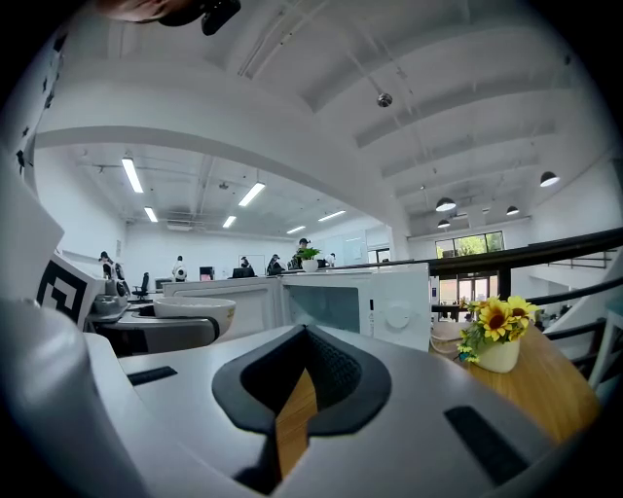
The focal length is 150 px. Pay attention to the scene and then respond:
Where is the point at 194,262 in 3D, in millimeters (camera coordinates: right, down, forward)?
(-3531, 367, 3734)

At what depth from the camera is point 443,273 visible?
1.708 ft

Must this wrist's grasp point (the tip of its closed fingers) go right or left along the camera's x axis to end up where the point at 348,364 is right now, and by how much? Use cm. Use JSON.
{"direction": "right", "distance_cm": 2.5}

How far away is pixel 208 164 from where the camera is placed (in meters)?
2.189

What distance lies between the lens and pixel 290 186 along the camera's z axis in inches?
121.52

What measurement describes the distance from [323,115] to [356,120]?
0.540 meters

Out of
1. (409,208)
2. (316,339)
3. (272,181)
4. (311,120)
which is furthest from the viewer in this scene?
(409,208)

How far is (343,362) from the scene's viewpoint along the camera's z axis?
6.5 centimetres

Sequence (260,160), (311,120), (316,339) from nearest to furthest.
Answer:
(316,339), (260,160), (311,120)

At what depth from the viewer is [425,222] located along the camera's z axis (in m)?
3.904

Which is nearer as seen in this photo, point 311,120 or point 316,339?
point 316,339

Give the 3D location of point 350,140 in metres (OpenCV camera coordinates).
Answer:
(0.699, -1.940, 2.200)

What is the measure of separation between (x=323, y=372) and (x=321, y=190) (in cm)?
195.5

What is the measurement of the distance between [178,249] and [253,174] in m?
3.345

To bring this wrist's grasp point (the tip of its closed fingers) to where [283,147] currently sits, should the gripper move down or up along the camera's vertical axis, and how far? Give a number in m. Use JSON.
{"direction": "up", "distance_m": 1.112}

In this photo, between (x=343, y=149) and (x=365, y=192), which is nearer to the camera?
(x=343, y=149)

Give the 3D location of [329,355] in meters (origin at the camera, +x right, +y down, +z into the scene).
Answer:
(0.011, 0.062, 0.075)

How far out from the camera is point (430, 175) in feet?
8.633

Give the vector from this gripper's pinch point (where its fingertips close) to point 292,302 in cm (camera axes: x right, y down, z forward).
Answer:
(-6.3, 14.4, 41.8)

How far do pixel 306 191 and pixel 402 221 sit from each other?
2.879m

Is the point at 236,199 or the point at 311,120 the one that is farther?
the point at 236,199

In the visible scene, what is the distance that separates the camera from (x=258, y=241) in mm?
4696

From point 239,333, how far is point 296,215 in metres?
4.203

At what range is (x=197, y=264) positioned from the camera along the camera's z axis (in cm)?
377.2

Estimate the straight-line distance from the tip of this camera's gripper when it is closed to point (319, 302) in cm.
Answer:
55.3

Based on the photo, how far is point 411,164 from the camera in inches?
98.96

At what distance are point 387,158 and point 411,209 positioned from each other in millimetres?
2178
